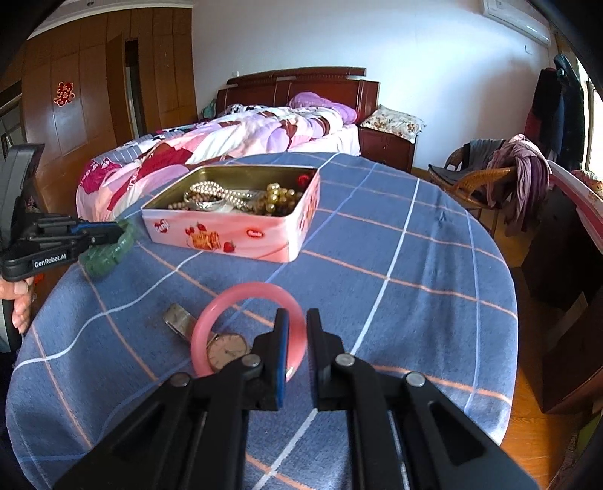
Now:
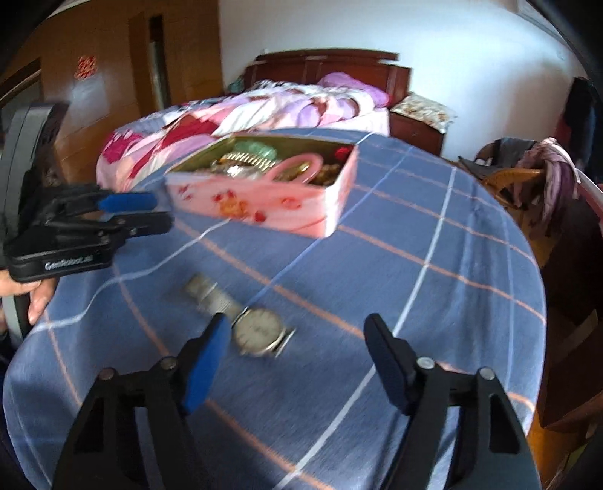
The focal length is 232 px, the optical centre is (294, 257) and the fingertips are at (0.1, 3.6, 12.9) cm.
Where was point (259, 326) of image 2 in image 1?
[228, 349]
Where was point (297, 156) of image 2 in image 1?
[261, 186]
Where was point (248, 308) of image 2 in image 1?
[219, 332]
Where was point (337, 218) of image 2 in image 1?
[301, 242]
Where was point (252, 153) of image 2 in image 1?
[221, 186]
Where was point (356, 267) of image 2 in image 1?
[319, 287]
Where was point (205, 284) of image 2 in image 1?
[180, 313]
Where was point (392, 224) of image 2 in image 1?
[355, 242]
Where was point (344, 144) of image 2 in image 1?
[307, 169]
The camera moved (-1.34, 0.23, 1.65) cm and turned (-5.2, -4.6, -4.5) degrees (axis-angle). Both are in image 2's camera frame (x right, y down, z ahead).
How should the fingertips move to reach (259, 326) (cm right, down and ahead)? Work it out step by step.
Match in image 1: (228, 349)
Lens distortion: too large to triangulate
Estimated depth ≈ 12.9 cm
Right of the camera ≈ -2.0 cm
Down from the camera ≈ 4.0 cm
From the fingertips = (right, down, depth) − fingertips = (-2.0, 4.0, 12.9) − (0.1, 3.6, 12.9) = (-2.1, 0.4, 0.0) cm
Is that point where the fingertips would close? maybe
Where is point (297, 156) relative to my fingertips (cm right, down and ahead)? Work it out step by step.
Match in image 1: (261, 186)
Lens distortion: too large to triangulate
Estimated depth ≈ 26.6 cm
Right of the camera ≈ 0.4 cm
Down from the camera ≈ -12.3 cm
From the fingertips = (right, down, depth) − fingertips = (0.4, -12.3, 26.6) − (0.1, 3.6, 12.9) = (0.3, -15.9, 13.7) cm
Is that point where the fingertips would close? no
